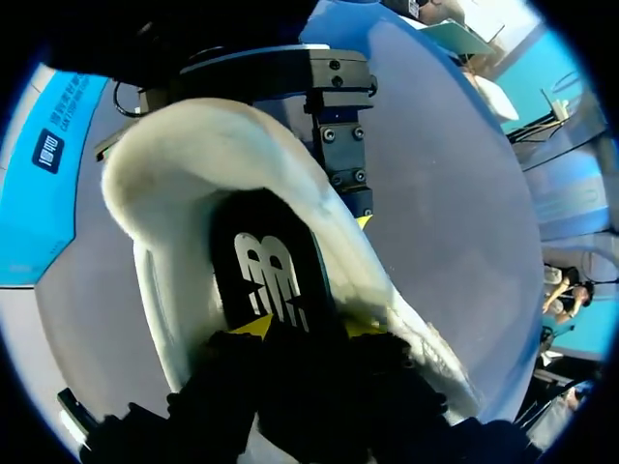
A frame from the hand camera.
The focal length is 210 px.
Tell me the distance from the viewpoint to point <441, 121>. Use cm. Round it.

17 cm

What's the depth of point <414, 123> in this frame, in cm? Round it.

16 cm

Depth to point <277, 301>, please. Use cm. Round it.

11 cm

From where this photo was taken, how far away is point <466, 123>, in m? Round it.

0.17 m

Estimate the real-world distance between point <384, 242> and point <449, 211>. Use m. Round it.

0.08 m

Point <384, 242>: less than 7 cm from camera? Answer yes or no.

no

